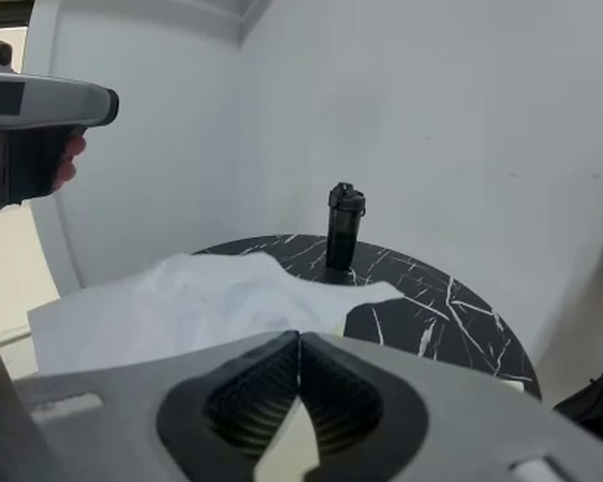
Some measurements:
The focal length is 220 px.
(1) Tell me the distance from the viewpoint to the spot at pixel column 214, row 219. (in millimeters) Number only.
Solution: 1284
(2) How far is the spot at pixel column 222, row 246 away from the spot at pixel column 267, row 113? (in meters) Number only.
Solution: 0.736
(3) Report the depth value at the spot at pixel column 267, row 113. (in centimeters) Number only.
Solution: 99.1
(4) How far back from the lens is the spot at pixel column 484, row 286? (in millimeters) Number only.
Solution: 614
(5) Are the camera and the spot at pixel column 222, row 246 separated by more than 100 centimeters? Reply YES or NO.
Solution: NO
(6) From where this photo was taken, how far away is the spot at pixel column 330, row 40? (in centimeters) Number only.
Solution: 68.5
